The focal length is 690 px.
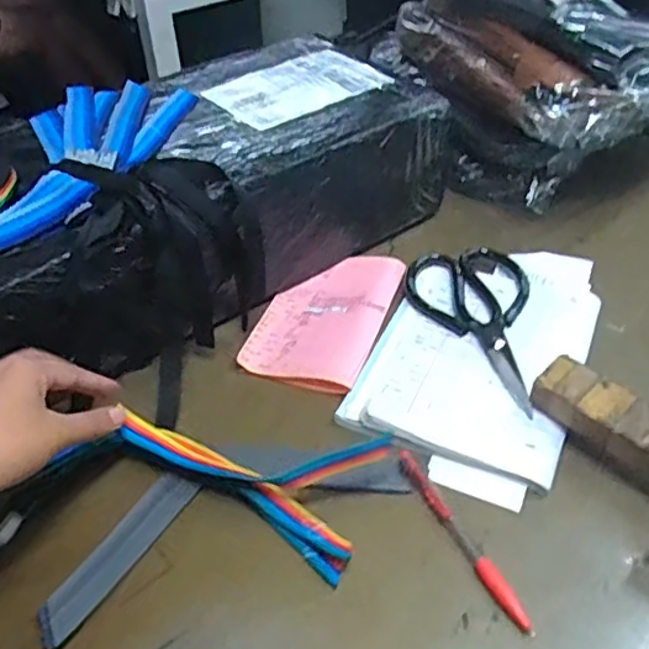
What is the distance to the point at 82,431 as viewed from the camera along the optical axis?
1.343 feet

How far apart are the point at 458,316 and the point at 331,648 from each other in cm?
27.7

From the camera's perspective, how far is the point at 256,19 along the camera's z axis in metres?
1.416

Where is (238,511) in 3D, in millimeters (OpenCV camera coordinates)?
(-55, 120, 443)

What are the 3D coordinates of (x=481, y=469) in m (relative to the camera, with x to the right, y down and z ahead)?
(0.103, 0.095, 0.453)

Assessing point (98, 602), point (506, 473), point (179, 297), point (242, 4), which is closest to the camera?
point (98, 602)

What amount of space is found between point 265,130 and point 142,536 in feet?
1.049

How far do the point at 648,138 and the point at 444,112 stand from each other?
327 millimetres

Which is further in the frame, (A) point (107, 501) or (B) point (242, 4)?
(B) point (242, 4)

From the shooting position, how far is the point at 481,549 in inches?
16.45

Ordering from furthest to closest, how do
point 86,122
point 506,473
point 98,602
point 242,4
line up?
point 242,4 > point 86,122 > point 506,473 > point 98,602

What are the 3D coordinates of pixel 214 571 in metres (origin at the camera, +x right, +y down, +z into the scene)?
(-0.067, 0.150, 0.417)

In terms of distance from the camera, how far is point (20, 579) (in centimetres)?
41.8

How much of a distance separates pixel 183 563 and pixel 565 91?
48.4cm

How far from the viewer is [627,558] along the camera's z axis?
1.371 feet

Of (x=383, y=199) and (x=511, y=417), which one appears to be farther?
(x=383, y=199)

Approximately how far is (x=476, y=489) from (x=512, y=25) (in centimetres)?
45.7

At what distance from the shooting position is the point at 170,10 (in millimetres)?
1282

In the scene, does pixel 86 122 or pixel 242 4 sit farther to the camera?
pixel 242 4

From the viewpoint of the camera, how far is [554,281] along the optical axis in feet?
1.940

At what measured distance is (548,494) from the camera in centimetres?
44.6

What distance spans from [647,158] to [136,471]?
2.191 feet

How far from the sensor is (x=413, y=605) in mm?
394
